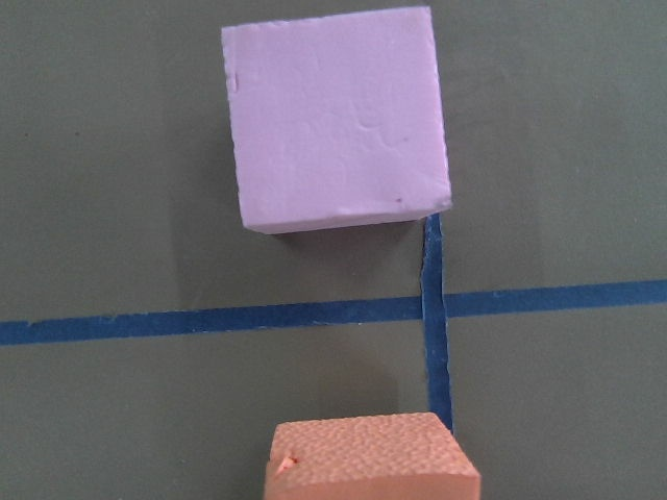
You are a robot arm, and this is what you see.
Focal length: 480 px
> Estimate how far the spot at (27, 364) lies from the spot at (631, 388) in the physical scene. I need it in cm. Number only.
25.2
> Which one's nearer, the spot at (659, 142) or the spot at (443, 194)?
spot at (443, 194)
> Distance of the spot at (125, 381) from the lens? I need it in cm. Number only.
20.1
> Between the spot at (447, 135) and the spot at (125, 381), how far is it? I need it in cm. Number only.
16.9
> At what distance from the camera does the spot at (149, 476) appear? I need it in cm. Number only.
20.1
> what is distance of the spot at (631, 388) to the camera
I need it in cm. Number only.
20.2
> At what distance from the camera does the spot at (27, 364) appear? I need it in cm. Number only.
20.1
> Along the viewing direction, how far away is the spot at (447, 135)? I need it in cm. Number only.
20.3
